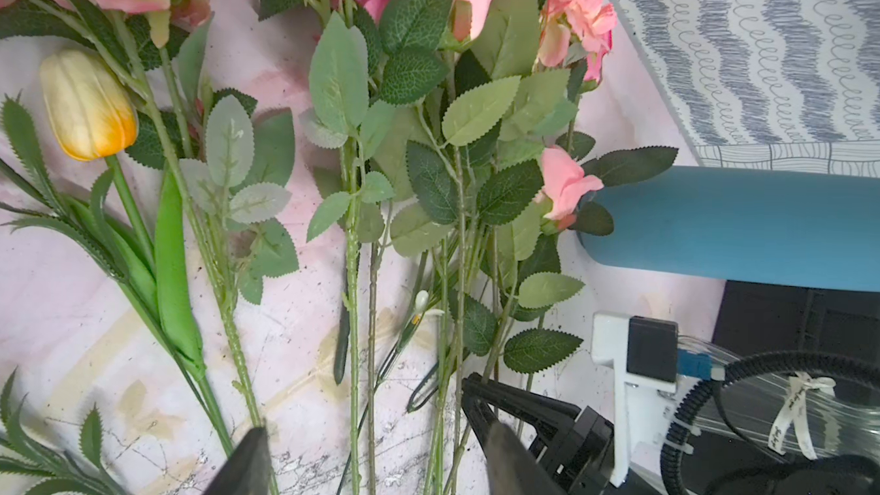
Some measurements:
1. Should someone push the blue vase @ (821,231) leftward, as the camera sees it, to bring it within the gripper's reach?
Yes.
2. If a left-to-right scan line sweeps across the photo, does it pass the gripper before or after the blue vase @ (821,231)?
Before.
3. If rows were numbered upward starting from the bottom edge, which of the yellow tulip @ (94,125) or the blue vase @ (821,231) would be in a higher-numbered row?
The yellow tulip.
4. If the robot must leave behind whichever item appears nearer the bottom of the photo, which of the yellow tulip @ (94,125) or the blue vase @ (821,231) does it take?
The yellow tulip.
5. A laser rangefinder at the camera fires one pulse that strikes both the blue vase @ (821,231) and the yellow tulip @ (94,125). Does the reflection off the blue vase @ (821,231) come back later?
Yes.
